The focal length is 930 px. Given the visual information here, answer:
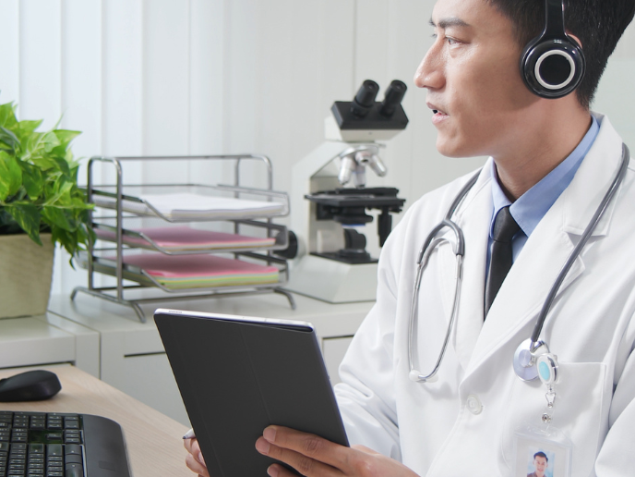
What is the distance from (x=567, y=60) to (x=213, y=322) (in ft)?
1.84

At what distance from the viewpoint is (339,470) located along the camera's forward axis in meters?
0.92

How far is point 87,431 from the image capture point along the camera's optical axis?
1.13 meters

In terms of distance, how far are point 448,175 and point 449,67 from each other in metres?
1.31

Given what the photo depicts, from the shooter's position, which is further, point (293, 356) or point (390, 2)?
point (390, 2)

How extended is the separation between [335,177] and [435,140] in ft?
1.78

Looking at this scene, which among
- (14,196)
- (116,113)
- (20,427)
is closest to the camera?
(20,427)

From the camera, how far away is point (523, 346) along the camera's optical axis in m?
1.12

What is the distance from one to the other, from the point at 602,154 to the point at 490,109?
6.2 inches

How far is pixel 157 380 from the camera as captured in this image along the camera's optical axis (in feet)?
5.61

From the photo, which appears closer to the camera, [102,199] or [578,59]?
[578,59]

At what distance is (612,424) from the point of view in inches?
42.1

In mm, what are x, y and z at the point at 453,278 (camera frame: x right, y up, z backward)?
(187, -55, -1305)

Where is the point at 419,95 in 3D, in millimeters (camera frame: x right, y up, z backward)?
(268, 377, -2466)

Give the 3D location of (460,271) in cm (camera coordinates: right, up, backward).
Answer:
(20, -4, -130)

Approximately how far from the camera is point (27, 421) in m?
1.13

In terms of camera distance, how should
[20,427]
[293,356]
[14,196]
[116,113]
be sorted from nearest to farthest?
[293,356] < [20,427] < [14,196] < [116,113]

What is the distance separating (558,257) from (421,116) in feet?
4.46

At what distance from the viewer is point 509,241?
128 centimetres

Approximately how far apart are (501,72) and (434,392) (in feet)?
1.41

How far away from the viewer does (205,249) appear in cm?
179

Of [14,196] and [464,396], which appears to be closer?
[464,396]

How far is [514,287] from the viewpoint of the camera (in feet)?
3.89
